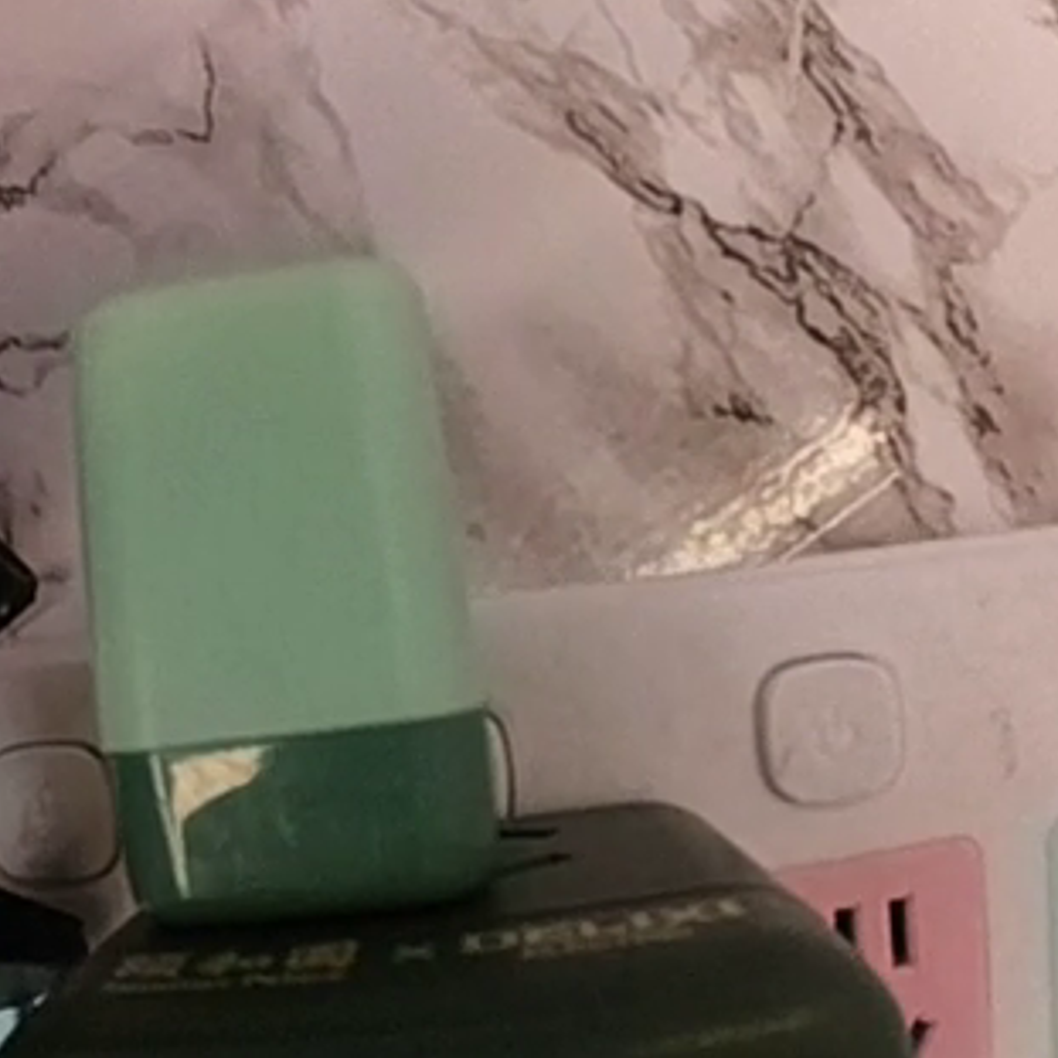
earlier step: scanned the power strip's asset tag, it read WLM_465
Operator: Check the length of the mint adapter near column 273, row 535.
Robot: 43 millimetres
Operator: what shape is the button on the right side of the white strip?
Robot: It's a square with rounded corners.
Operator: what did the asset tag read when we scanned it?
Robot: The asset tag read WLM_465.
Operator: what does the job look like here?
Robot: It looks like something to do with plugging in or unplugging a charger at a power strip.
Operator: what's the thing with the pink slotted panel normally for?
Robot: powering plug-in devices
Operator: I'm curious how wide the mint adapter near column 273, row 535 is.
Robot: 26 millimetres
